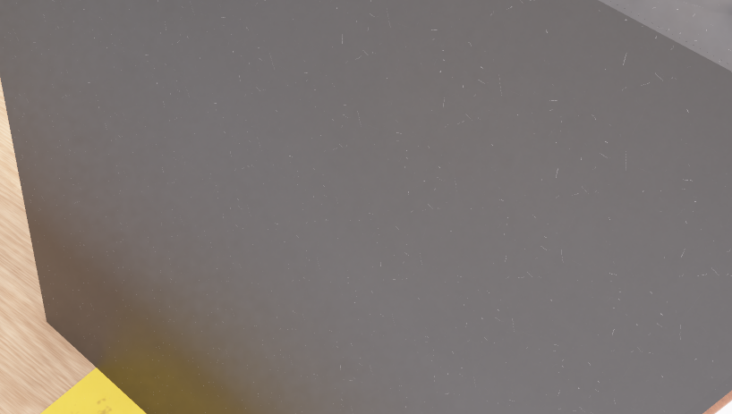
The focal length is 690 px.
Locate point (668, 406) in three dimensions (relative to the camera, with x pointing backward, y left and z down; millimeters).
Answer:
(-310, -136, 90)

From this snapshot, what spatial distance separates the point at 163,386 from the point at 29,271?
28.1cm

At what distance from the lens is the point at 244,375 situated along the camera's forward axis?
552 millimetres

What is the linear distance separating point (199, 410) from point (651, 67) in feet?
1.78

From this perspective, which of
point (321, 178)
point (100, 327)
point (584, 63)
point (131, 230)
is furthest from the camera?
point (100, 327)

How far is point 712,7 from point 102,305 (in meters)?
0.58

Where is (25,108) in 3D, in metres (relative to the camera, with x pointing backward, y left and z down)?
(-0.545, 0.270, -0.078)

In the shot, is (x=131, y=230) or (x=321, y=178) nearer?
(x=321, y=178)

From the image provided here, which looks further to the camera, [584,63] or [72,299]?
[72,299]

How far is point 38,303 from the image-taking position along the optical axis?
80.6 centimetres

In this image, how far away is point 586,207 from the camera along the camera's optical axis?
0.28 meters

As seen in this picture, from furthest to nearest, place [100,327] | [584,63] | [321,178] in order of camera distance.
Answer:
[100,327] → [321,178] → [584,63]

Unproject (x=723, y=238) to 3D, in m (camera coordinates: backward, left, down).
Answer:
(-0.255, -0.132, 0.012)

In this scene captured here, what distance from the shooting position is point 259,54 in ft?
1.16

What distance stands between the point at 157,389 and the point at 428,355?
1.284ft

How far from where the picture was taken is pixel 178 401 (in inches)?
26.32

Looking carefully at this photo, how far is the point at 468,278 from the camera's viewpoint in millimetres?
345

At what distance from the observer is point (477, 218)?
321 millimetres

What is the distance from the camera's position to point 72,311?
720 mm

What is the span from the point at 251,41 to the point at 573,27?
0.17 meters

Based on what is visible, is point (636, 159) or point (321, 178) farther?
point (321, 178)

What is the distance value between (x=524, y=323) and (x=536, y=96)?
121 millimetres

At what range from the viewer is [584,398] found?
339mm
